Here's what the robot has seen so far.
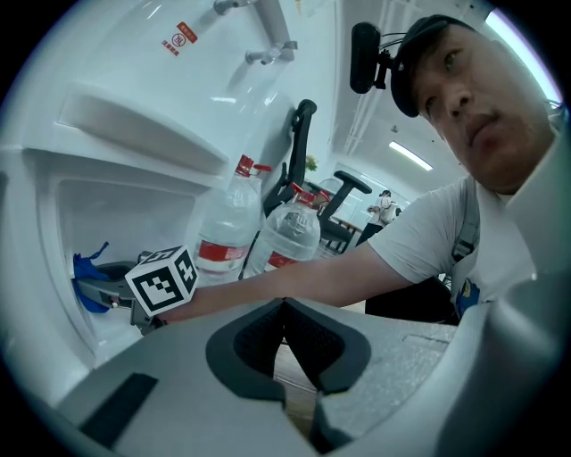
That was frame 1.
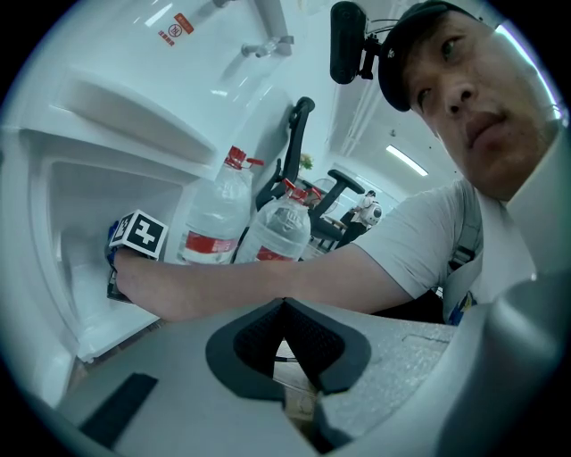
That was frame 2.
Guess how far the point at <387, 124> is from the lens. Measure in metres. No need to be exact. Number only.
1.48
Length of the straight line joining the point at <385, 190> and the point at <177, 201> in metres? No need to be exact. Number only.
3.59
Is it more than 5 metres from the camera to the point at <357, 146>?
No.
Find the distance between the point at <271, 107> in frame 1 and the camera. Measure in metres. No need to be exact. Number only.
0.56
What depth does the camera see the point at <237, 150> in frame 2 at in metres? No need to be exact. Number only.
0.37
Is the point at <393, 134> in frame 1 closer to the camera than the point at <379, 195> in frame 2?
Yes.
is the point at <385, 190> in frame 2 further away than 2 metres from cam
Yes.
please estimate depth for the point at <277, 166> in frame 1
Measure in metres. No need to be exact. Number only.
0.89
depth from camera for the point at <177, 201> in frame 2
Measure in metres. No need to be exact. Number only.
0.23
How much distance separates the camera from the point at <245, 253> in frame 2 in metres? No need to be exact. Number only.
0.54
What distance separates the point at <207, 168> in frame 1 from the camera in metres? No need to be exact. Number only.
0.19
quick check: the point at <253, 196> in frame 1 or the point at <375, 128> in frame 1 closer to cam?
point at <253, 196> in frame 1
